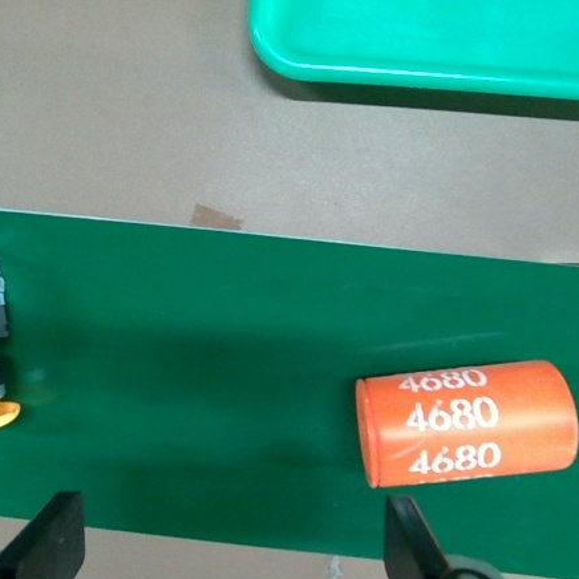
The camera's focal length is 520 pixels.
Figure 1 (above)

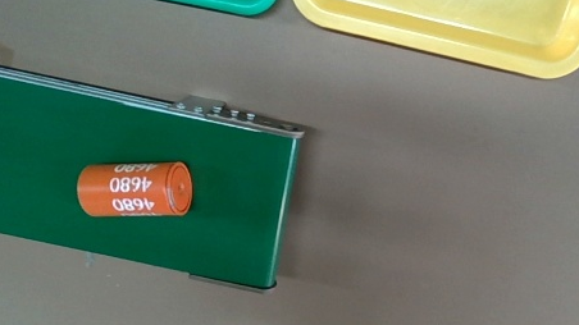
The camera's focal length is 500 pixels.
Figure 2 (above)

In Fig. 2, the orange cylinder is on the left.
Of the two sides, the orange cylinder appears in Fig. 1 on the right.
